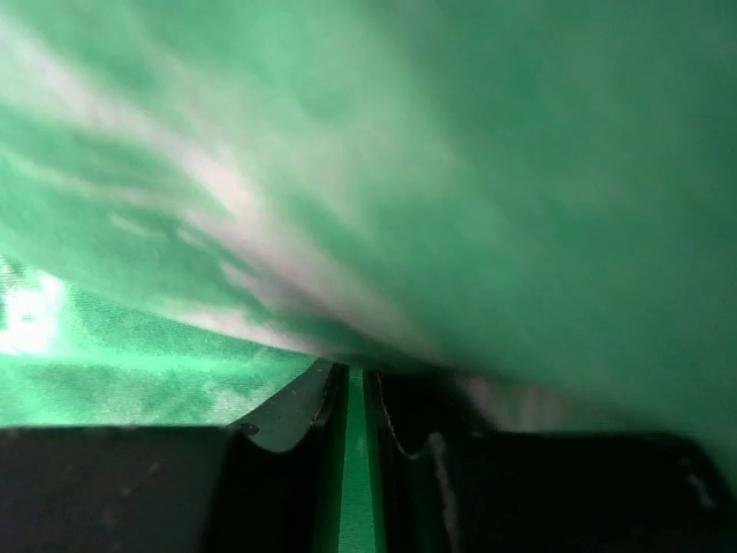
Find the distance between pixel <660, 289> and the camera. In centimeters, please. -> 8.0
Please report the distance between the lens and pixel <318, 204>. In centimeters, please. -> 10.6
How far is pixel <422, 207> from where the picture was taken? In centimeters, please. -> 9.8
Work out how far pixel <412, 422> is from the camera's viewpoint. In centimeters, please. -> 7.8
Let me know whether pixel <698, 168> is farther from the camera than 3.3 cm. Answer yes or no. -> Yes
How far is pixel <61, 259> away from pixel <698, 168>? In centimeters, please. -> 15.8
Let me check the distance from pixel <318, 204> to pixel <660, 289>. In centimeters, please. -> 7.2
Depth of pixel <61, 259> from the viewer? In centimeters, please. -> 13.2
